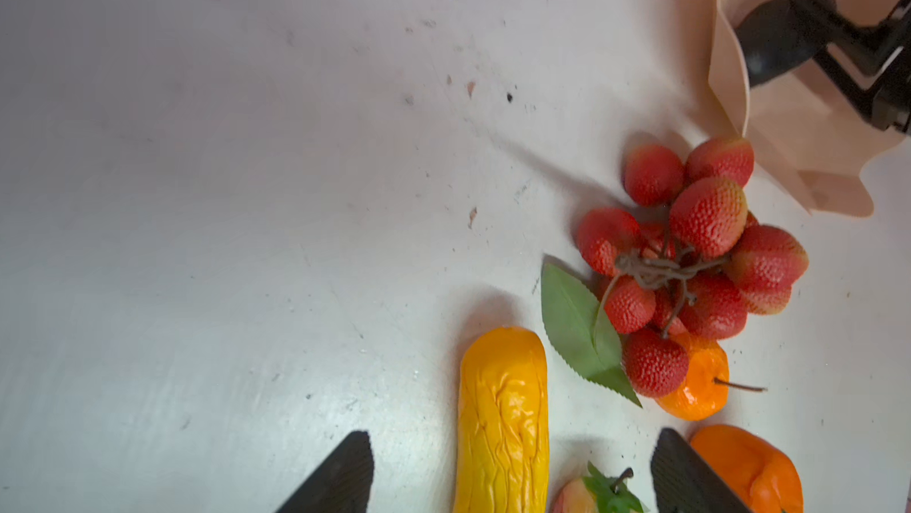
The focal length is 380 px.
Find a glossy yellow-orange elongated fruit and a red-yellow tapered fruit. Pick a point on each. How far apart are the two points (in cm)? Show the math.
Glossy yellow-orange elongated fruit: pixel (501, 480), depth ≈ 18.4 cm
Red-yellow tapered fruit: pixel (711, 206), depth ≈ 20.0 cm
Offset across the image ≈ 16.5 cm
Depth offset = 20.0 - 18.4 = 1.6 cm
Distance = sqrt(offset across the image^2 + depth offset^2) = sqrt(16.5^2 + 1.6^2) = 16.6 cm
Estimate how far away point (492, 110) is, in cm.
21.2
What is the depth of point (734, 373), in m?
0.34
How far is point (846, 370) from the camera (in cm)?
44.3
